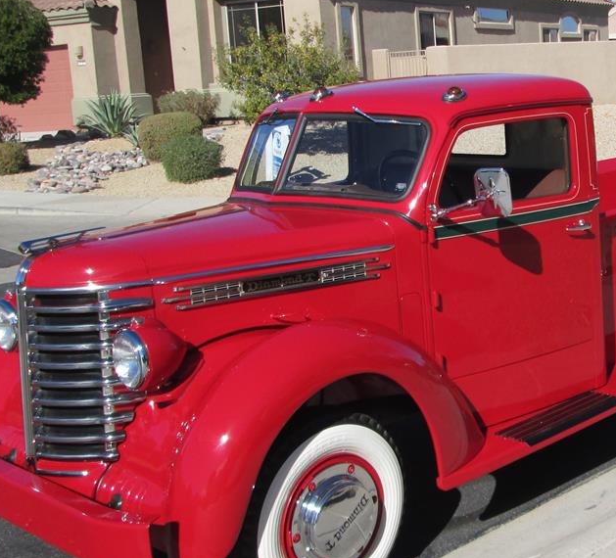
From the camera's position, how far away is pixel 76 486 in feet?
12.3

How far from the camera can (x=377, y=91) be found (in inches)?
186

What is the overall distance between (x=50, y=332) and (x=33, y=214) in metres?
13.4

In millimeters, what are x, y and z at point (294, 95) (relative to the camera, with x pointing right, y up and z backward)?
(-71, 976, -5381)

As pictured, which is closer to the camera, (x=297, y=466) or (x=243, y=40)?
(x=297, y=466)

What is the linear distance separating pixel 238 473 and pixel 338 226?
118 cm

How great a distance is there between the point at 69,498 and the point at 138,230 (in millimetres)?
1141

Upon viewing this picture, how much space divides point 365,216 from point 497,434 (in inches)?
44.3

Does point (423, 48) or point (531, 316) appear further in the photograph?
point (423, 48)

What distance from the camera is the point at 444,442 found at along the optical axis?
398cm

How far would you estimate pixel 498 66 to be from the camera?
23.1 metres

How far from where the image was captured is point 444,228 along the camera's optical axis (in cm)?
423

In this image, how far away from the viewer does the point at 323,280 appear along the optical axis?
157 inches

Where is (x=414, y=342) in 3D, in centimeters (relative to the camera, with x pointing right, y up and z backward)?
(45, -27, -419)

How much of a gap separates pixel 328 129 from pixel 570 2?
98.7 feet

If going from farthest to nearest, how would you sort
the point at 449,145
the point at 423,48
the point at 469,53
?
the point at 423,48, the point at 469,53, the point at 449,145

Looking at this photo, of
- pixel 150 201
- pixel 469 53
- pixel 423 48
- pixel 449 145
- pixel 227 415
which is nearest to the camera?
pixel 227 415

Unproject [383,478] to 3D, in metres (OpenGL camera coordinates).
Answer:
(0.30, -0.78, -3.91)

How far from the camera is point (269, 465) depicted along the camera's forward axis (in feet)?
11.7

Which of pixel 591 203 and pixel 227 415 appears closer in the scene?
pixel 227 415

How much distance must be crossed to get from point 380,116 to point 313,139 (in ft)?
1.26

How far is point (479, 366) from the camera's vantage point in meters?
4.41

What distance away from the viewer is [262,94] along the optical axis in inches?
745
